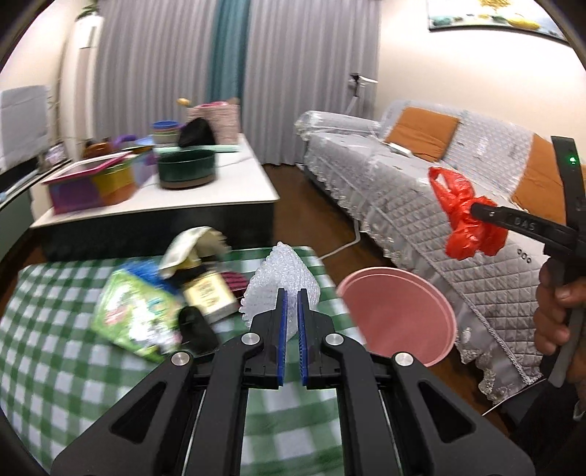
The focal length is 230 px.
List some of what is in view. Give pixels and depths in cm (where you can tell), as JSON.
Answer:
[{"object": "colorful box", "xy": [91, 182]}, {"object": "checked green cloth", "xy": [55, 351]}, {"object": "low tabletop", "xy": [154, 197], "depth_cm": 36.6}]

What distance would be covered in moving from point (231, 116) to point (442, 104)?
1.472 meters

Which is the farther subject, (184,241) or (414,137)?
(414,137)

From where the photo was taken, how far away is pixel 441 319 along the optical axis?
0.367 meters

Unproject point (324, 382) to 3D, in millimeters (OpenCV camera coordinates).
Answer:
(11, 49, 65)

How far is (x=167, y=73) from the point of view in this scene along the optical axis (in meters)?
1.404

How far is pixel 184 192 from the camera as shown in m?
0.395

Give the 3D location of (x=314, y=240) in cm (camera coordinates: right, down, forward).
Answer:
(10.4, 0.8, 109.0)

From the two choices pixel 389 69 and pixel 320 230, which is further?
pixel 389 69

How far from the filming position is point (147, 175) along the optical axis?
1.480 feet

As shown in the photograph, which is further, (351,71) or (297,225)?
(351,71)

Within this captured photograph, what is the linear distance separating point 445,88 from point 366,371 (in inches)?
73.61

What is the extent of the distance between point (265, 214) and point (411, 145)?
1288 millimetres

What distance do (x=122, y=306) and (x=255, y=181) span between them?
0.357 meters

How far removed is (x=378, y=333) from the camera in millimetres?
519

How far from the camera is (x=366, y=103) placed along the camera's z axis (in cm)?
200.8

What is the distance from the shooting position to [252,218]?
39.6cm

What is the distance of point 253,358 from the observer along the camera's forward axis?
7.1 cm
